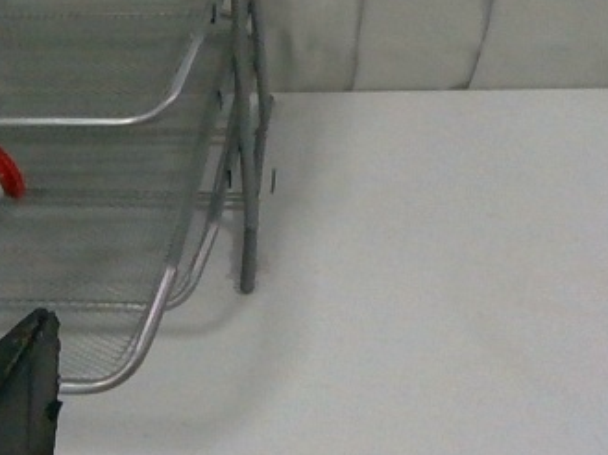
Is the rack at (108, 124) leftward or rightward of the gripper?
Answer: left
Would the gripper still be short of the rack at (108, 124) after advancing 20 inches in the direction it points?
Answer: no
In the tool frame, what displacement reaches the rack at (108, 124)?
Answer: 3.4 inches to the left, then 3.8 inches down, then 9.1 inches forward
